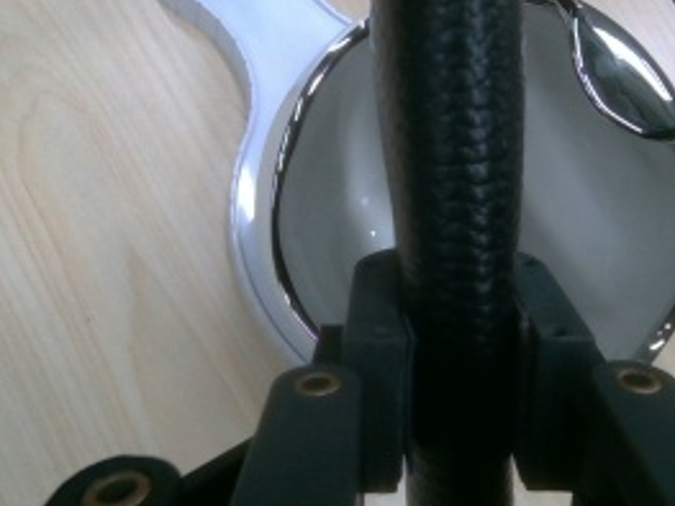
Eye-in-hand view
Input: Figure out whether the surface at (612,414) or the surface at (609,24) is nearer the camera.
Output: the surface at (612,414)
Input: What's the front-to-back distance from the surface at (614,137) to the surface at (145,417), relative to the camera? Use centimeters.
Output: about 4.8 centimetres
Input: Checking: how far is the surface at (234,319) from my camera right now? Use centimeters.
Output: about 21.8 centimetres
Input: Given the surface at (660,42) and the surface at (360,6), return the one farther from the camera.
Output: the surface at (660,42)
Input: Please estimate how far the surface at (145,417) lies from the surface at (612,414). Use centimeters.
Output: about 17.7 centimetres
